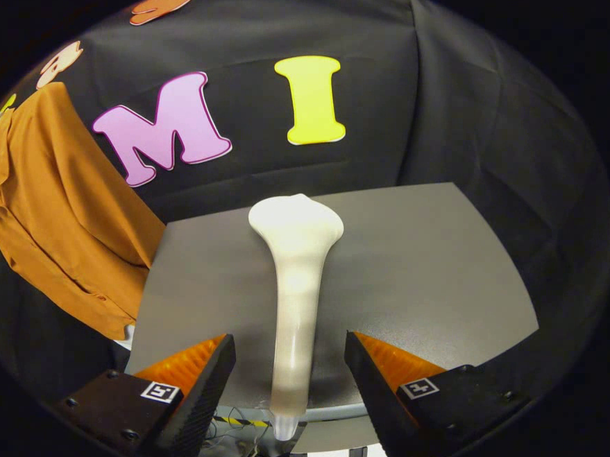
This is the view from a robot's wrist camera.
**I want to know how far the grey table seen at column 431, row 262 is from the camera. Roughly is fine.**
It's about 24 centimetres away.

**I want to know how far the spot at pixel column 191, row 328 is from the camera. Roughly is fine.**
It's about 22 centimetres away.

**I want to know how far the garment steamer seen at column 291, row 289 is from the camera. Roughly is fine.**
It's about 20 centimetres away.

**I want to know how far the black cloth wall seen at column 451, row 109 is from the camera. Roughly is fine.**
It's about 46 centimetres away.

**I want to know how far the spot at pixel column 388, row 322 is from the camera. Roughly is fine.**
It's about 20 centimetres away.

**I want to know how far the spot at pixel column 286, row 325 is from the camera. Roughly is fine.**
It's about 18 centimetres away.

